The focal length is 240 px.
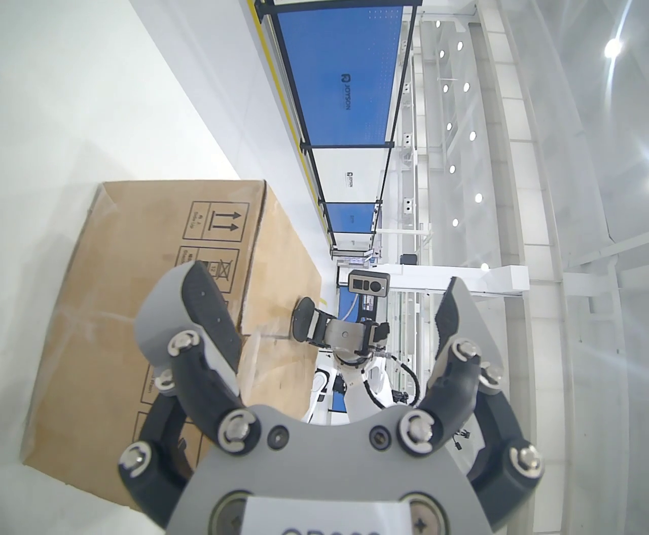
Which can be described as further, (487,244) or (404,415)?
(487,244)

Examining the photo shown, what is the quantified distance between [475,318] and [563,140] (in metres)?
5.402

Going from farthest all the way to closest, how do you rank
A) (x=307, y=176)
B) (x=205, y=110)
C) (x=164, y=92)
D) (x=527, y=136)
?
1. (x=527, y=136)
2. (x=307, y=176)
3. (x=205, y=110)
4. (x=164, y=92)

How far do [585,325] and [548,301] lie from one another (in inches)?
25.29

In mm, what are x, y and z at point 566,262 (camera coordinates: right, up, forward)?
(3762, 87, 3637)

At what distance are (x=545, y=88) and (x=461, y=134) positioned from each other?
183.4 cm

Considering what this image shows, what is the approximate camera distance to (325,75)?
213.5 cm

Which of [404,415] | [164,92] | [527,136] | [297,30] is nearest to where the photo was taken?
[404,415]

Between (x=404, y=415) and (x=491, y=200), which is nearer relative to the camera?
(x=404, y=415)

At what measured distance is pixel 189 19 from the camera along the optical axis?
1.047m

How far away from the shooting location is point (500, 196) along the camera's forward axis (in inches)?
184.83

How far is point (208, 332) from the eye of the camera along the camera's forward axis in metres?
0.085

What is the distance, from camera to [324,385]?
7.211 ft

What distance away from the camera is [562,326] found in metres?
3.729

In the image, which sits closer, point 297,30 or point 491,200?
point 297,30

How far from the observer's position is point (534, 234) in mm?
3985

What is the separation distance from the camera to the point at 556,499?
3.100 m

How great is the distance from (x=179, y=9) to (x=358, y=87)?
5.354 feet

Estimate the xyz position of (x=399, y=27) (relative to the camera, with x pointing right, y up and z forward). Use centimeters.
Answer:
(52.5, 180.5, 169.8)

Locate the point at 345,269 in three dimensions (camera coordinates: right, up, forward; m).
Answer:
(0.441, -0.028, 6.584)

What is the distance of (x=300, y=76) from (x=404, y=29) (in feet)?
3.093

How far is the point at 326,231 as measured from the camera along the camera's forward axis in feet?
16.719

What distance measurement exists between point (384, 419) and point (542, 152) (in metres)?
5.739
